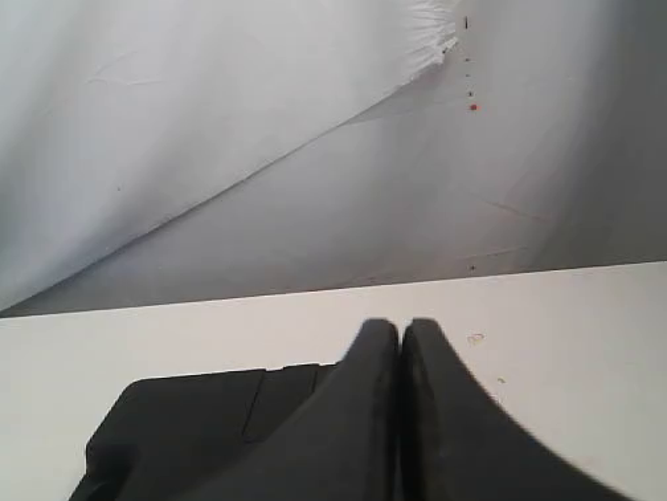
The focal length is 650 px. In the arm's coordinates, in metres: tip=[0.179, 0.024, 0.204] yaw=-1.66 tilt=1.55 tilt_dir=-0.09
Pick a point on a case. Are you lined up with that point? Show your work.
Case: at (195, 423)
Spot straight below the gripper: below the picture
Gap right in the picture ≈ -0.145 m
Gap up in the picture ≈ 0.248 m
Picture right, in the arm's axes = (cos(yaw), sin(yaw)) = (cos(-1.66), sin(-1.66)) = (-0.089, -0.996)
Picture up, in the arm's axes = (-sin(yaw), cos(yaw)) = (0.996, -0.089)
Move = gap right × picture right + gap up × picture up = -0.145 × (-0.089, -0.996) + 0.248 × (0.996, -0.089) = (0.260, 0.122) m
Target = tip + move = (0.179, 0.024) + (0.260, 0.122) = (0.439, 0.146) m
Distance to move = √(0.260² + 0.122²) = 0.287 m
Lined up (within 0.02 m)? 0.287 ≥ 0.02, so no
